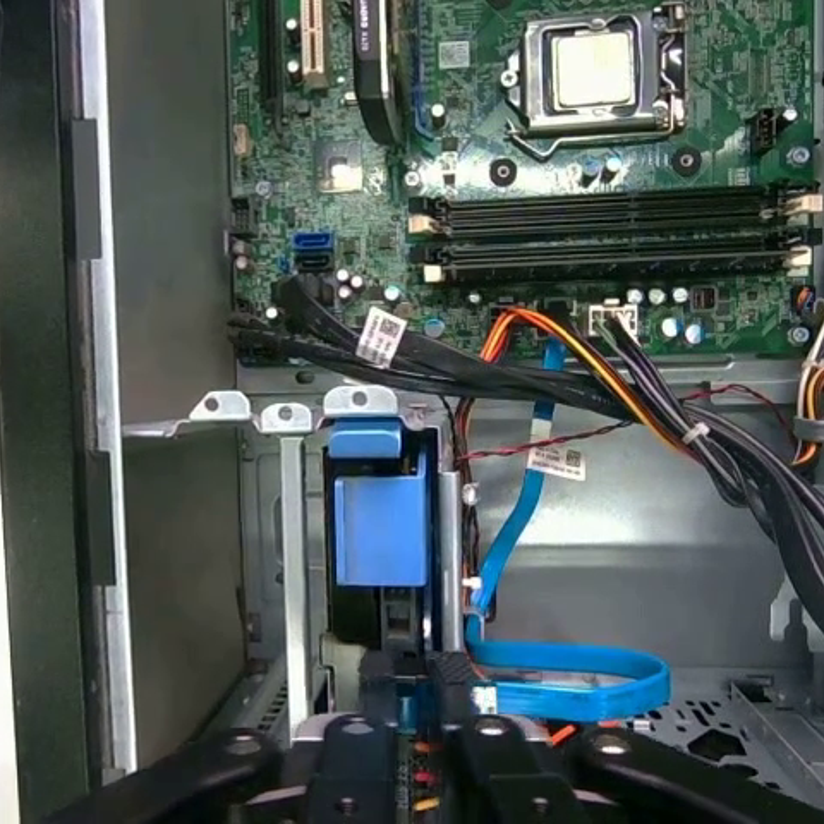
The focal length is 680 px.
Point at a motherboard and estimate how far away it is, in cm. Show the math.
Position in the image: (452, 162)
Edge pixels: (232, 178), (816, 178)
Span in pixels = 816 − 232 = 584 px
Physical span ≈ 24.6 cm
Depth = focal length × physical span ÷ span in pixels = 680 × 24.6 ÷ 584 = 28.6 cm
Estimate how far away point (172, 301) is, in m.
0.240
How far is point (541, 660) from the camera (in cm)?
20.4
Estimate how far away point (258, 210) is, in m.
0.302
